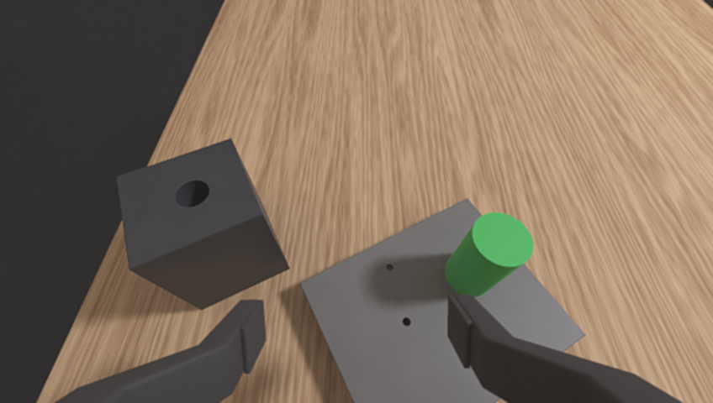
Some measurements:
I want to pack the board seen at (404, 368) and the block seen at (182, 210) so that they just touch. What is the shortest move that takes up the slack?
2 cm

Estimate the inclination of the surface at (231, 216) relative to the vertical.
90°

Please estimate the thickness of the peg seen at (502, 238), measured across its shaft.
3 cm

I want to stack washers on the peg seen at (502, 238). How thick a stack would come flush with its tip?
5 cm

